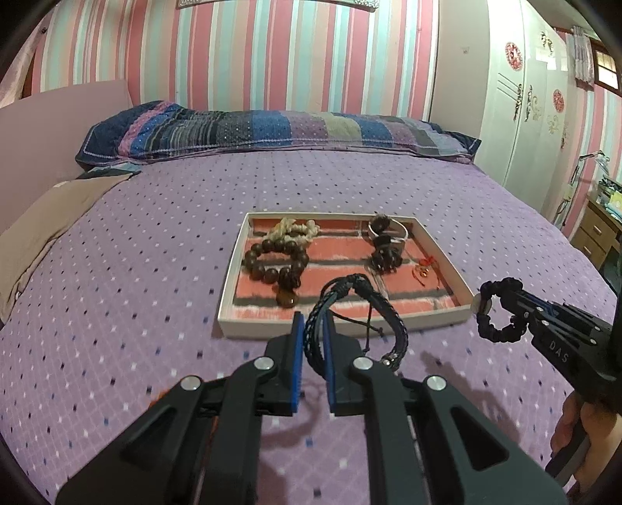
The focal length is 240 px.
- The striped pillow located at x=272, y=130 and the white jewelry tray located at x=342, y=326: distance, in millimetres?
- Around 940 mm
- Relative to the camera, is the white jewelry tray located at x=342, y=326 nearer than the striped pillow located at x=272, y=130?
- Yep
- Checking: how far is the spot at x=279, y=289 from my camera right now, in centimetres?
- Around 31 cm
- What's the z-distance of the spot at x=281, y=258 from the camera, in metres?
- Around 0.38 m
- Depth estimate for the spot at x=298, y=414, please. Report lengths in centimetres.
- Around 19 cm
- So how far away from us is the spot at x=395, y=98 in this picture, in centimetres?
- Around 144 cm
